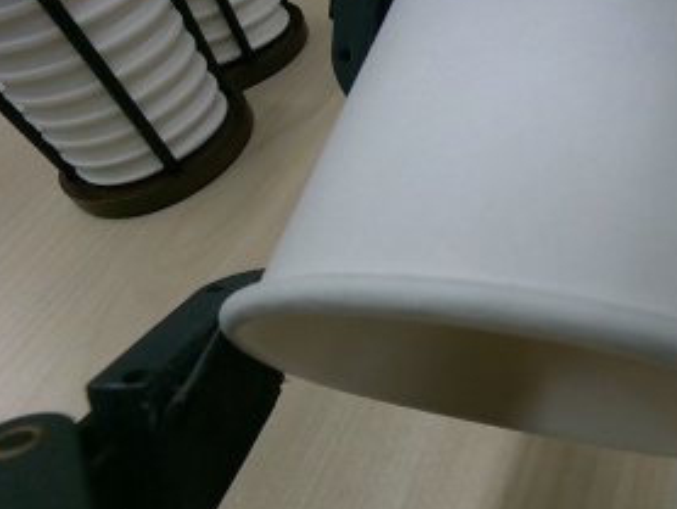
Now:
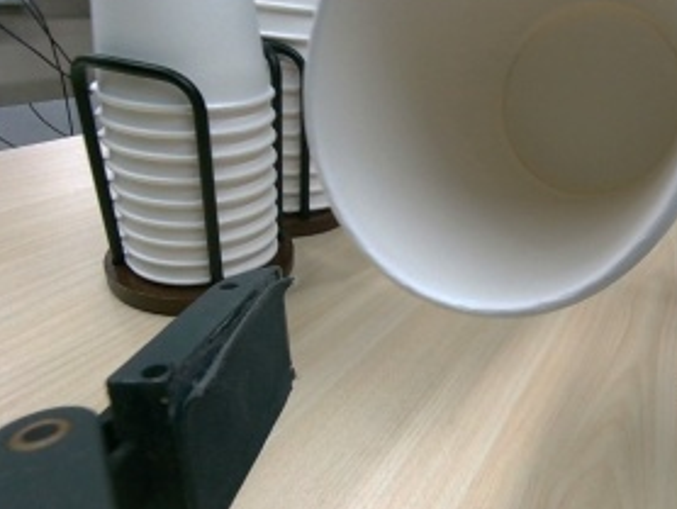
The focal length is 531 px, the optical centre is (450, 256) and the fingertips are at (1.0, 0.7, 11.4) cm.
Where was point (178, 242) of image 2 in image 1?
[109, 136]
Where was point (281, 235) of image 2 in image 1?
[227, 91]
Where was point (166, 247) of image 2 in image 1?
[102, 145]
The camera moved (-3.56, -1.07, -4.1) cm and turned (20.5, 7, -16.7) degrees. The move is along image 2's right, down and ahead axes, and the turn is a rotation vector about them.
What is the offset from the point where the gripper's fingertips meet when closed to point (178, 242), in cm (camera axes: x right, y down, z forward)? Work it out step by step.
In image 1: (109, 136)
Lens distortion: small
Corrected for the turn = (109, 136) rotated by (-20.5, -7, 16.7) degrees = (55, 218)
Parallax in x = 55 − 178 = -123 px
Pixels from centre = 55 − 450 = -395 px
Depth = (focal length × move right − pixels from centre × move ahead) / parallax = (531 × (-3.56) − (-395) × (-4.1)) / (-123) = (-1890.36 − 1619.5) / (-123) = -3509.86 / (-123) = 28.5 cm
Right of the camera = (x − centre x) × depth / focal length = (178 − 450) × 28.5 / 531 = -14.6 cm
Down from the camera = (y − centre y) × depth / focal length = (242 − 256) × 28.5 / 531 = -0.8 cm
Offset = (right, down, depth) − fingertips = (-14.6, -0.8, 28.5) − (1.0, 0.7, 11.4) = (-15.6, -1.5, 17.1) cm
Between the fingers? no
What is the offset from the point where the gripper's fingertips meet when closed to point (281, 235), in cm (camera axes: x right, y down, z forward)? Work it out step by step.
In image 1: (227, 91)
Lens distortion: small
Corrected for the turn = (227, 91) rotated by (-20.5, -7, 16.7) degrees = (195, 215)
Parallax in x = 195 − 281 = -86 px
Pixels from centre = 195 − 450 = -255 px
Depth = (focal length × move right − pixels from centre × move ahead) / parallax = (531 × (-3.56) − (-255) × (-4.1)) / (-86) = (-1890.36 − 1045.5) / (-86) = -2935.86 / (-86) = 34.1 cm
Right of the camera = (x − centre x) × depth / focal length = (281 − 450) × 34.1 / 531 = -10.9 cm
Down from the camera = (y − centre y) × depth / focal length = (235 − 256) × 34.1 / 531 = -1.3 cm
Offset = (right, down, depth) − fingertips = (-10.9, -1.3, 34.1) − (1.0, 0.7, 11.4) = (-11.9, -2.0, 22.7) cm
Between the fingers? no
